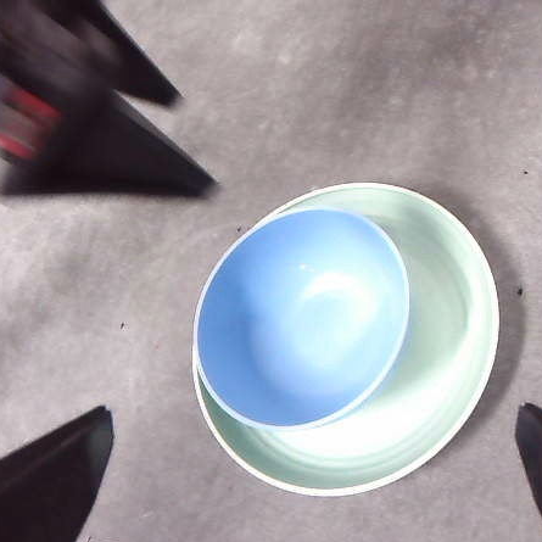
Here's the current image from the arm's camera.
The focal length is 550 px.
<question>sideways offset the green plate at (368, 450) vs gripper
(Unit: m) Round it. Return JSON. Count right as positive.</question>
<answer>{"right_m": 0.03}</answer>
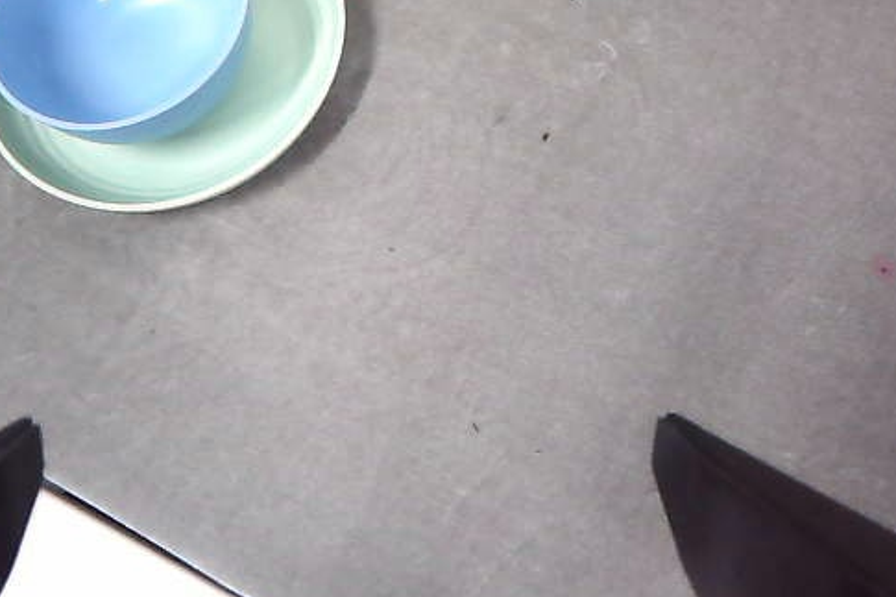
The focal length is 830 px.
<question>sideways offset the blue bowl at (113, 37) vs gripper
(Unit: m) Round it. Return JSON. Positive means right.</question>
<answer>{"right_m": -0.13}</answer>
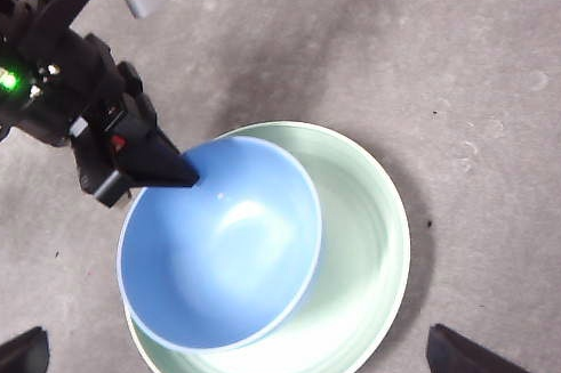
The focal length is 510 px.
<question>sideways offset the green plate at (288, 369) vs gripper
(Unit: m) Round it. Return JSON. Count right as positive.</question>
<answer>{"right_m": 0.03}</answer>
